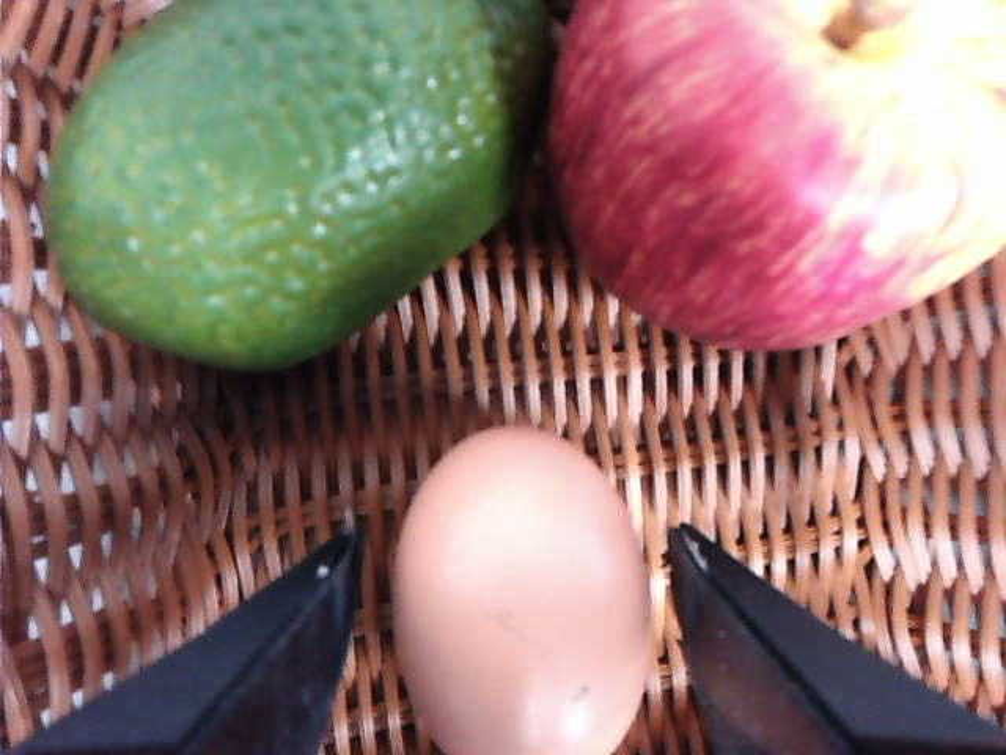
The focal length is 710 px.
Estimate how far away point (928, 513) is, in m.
0.142
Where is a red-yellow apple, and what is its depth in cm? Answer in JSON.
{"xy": [786, 156], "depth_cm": 8.1}
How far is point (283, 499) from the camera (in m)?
0.145
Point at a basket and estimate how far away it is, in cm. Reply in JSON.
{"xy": [755, 427], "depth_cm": 15.0}
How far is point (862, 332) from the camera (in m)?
0.147
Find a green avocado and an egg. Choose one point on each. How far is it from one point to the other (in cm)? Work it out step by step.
Green avocado: pixel (283, 165), depth ≈ 9.1 cm
Egg: pixel (522, 606), depth ≈ 10.8 cm
Difference across the image ≈ 6.9 cm
Depth difference = 10.8 - 9.1 = 1.7 cm
Straight-line distance = √(difference across the image² + depth difference²) = √(6.9² + 1.7²) = 7.1 cm
